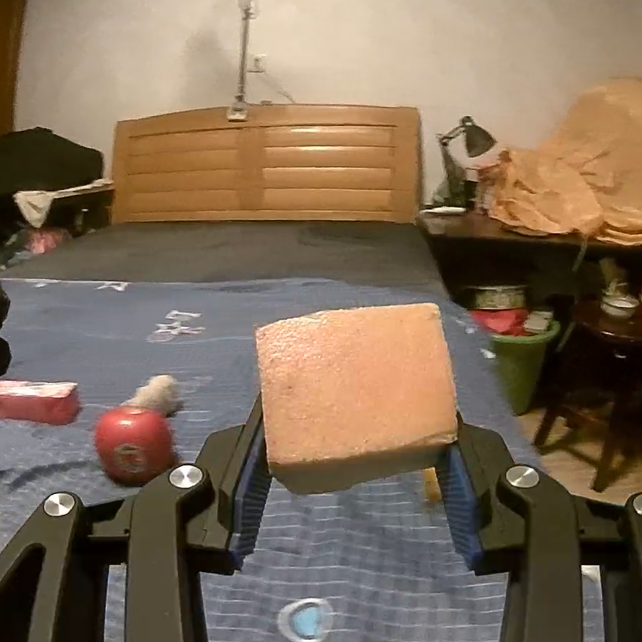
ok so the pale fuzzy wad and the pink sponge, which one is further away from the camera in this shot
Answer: The pale fuzzy wad.
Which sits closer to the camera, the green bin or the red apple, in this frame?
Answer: The red apple.
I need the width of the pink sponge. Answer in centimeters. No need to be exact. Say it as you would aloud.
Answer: Four centimetres.
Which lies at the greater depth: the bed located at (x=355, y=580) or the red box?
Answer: The red box.
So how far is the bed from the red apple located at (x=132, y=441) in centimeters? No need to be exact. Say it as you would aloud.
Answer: Twenty-two centimetres.
